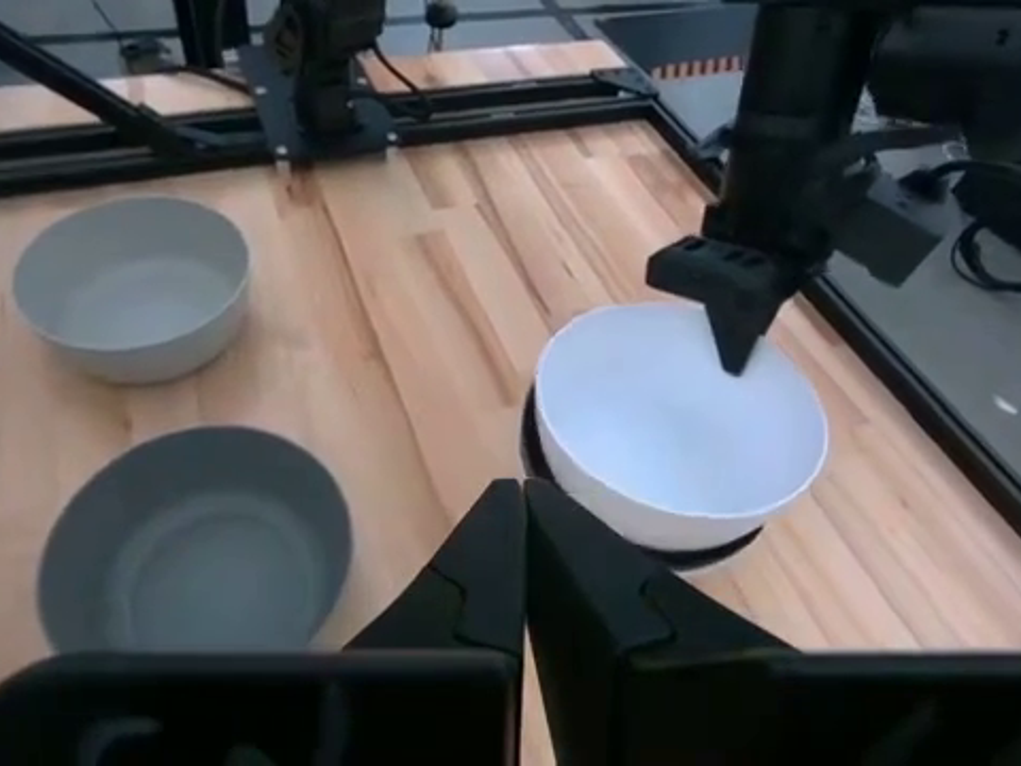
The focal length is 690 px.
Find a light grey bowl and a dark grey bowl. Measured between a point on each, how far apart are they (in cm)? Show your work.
Light grey bowl: at (132, 273), depth ≈ 55.0 cm
Dark grey bowl: at (198, 550), depth ≈ 42.0 cm
Difference in the image plane ≈ 21.6 cm
Depth difference = 55.0 - 42.0 = 13.0 cm
Total distance = sqrt(difference in the image plane^2 + depth difference^2) = sqrt(21.6^2 + 13.0^2) = 25.2 cm
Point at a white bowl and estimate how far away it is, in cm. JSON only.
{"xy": [685, 447], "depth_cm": 45.2}
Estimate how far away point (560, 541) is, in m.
0.08
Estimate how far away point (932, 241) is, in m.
0.33
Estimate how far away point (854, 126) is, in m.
0.34
